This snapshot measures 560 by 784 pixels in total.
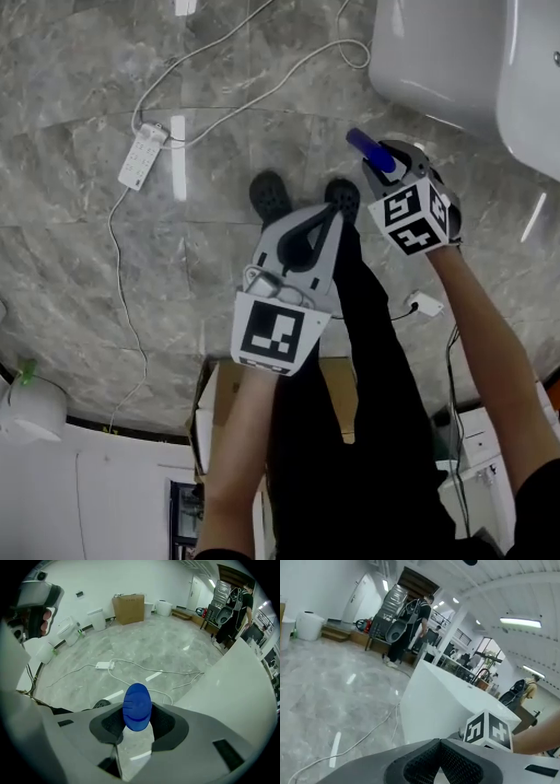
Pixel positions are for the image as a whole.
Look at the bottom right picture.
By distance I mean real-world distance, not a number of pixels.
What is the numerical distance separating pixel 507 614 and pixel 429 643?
257.4 cm

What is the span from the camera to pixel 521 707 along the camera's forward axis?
1.214 meters

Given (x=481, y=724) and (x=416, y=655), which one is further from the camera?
(x=416, y=655)

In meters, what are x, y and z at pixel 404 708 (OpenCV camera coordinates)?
(-0.153, 0.342, 0.876)

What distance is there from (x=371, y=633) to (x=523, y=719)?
3.814m

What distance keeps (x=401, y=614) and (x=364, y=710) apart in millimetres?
1712

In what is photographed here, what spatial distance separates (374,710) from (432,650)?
224.5 centimetres

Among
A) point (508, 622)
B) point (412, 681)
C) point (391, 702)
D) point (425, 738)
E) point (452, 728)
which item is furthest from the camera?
point (508, 622)

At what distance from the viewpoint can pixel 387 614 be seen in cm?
262.6

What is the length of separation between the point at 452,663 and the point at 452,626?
1250 millimetres

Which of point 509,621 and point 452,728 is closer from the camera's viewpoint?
point 452,728

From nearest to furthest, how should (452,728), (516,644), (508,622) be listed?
(452,728) → (508,622) → (516,644)

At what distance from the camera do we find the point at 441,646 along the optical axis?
3125 millimetres

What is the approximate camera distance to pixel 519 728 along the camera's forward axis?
3.466ft

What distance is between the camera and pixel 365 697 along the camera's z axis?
93.8 cm

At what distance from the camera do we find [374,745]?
523 millimetres

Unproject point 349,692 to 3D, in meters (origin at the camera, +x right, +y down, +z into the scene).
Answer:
(-0.715, 0.176, 0.875)

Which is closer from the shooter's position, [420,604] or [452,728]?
[452,728]

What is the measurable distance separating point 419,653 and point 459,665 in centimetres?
147.2

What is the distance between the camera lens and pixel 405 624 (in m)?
1.769

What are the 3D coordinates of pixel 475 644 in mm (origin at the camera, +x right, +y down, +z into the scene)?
(4415, -2418, 7248)

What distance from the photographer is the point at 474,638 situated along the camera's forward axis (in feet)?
23.793

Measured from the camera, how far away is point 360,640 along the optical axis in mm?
2620
